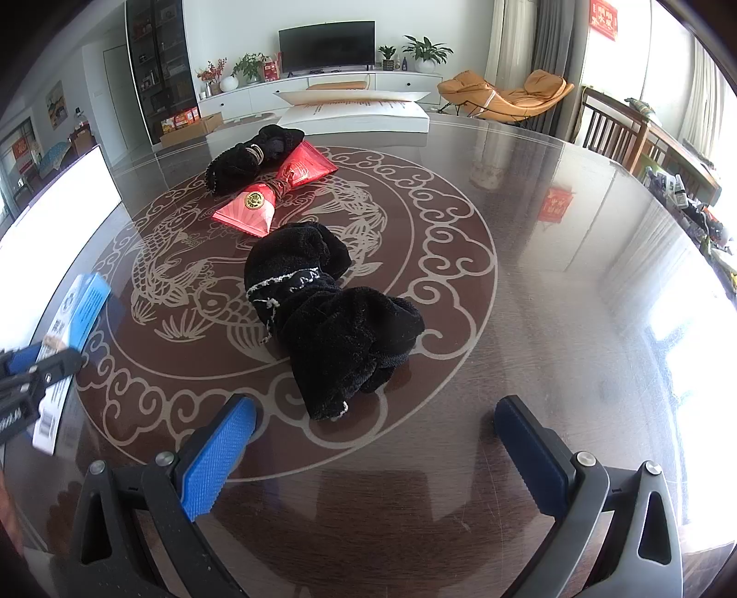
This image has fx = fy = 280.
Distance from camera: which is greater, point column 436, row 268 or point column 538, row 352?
point column 436, row 268
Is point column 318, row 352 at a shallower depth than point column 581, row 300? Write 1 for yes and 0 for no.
1
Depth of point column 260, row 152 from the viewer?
about 22.8 cm
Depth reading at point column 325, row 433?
about 10.9 cm
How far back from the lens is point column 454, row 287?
about 15.4 cm
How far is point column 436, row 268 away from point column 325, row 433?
about 10.9 cm
